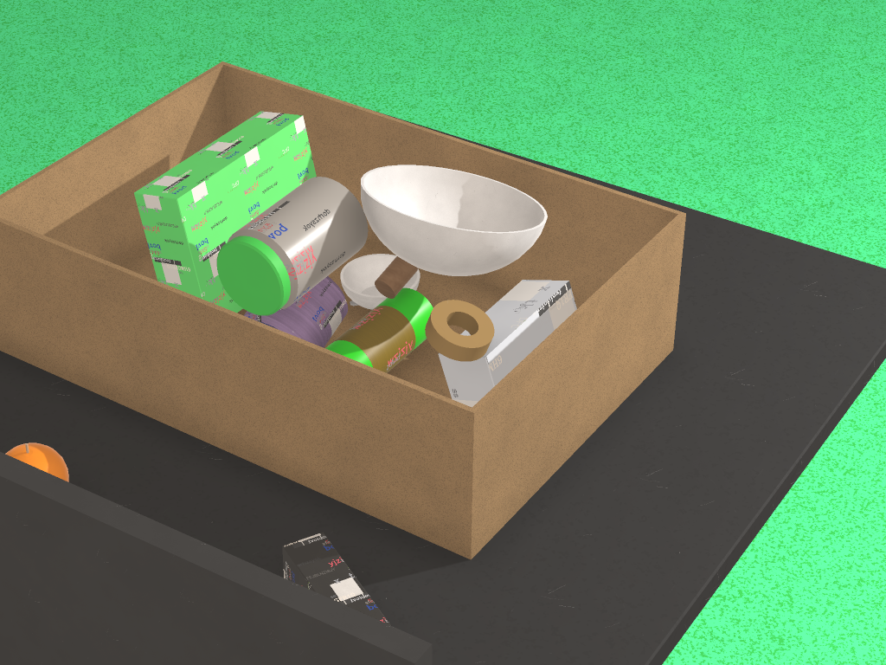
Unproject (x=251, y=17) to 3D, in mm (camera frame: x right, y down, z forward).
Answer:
(-428, -702, 4220)

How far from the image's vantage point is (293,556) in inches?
65.98

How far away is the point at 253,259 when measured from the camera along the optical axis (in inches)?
71.69

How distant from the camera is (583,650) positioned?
64.77 inches

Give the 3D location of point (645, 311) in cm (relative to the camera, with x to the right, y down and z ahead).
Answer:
(20.5, -2.1, 191.0)

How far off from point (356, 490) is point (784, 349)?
0.520 m

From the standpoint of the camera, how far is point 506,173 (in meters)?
2.018

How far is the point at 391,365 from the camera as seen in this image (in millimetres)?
1943

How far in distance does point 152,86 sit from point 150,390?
85.11 inches

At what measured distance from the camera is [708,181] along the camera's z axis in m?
3.647

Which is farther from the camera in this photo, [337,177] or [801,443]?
[337,177]

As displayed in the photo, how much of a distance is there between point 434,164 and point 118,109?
193.1 cm

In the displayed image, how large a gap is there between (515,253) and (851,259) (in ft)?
1.605

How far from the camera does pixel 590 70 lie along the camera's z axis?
4.023 metres

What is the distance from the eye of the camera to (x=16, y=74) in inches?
157.08

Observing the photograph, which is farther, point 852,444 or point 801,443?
point 852,444

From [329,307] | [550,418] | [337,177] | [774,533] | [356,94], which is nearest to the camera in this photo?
[550,418]
